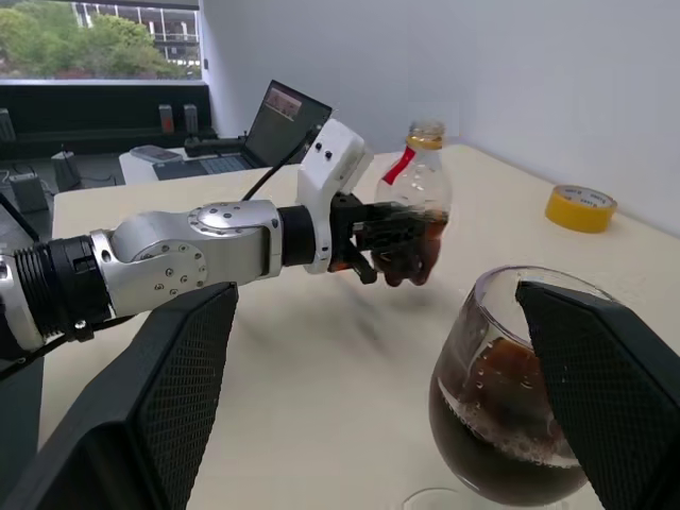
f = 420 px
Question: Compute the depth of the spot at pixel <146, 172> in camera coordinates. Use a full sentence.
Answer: Relative to the camera, the spot at pixel <146, 172> sits at a depth of 90 cm.

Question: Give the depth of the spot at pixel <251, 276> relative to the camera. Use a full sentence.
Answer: From the look of it, the spot at pixel <251, 276> is 32 cm from the camera.

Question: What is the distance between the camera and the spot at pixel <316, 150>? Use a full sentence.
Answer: Relative to the camera, the spot at pixel <316, 150> sits at a depth of 32 cm.

